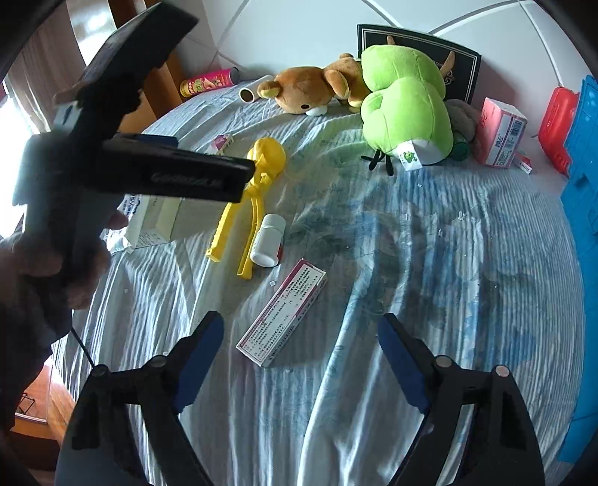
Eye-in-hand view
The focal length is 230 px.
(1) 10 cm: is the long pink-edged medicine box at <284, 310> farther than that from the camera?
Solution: Yes.
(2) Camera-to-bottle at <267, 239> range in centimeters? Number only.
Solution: 22.0
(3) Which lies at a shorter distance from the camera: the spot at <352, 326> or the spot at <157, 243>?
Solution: spot at <352, 326>
